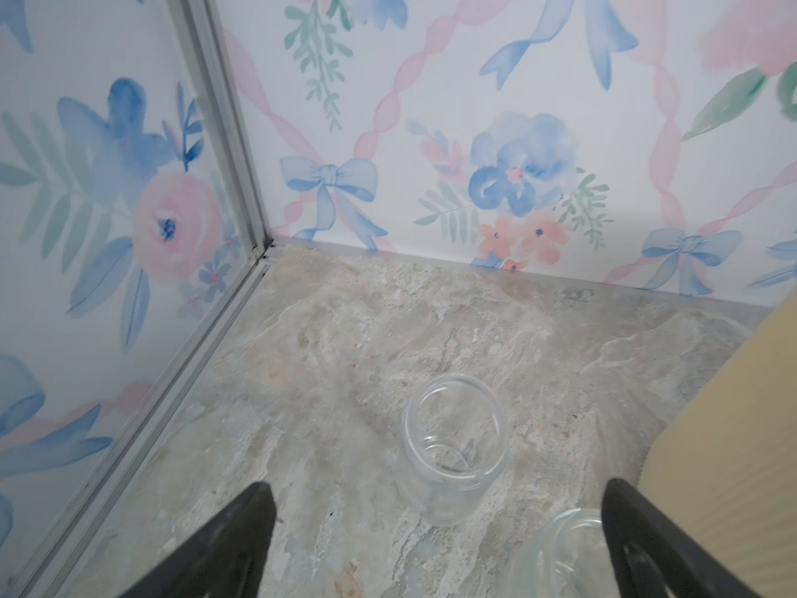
**Question:** sideways offset the jars located at (453,445) vs gripper
[inches]
**Answer:** 0.6in right

**Question:** By how much should the gripper move forward to bring its tips level with the jars located at (453,445)?
A: 3.5in B: 6.9in
**Answer:** B

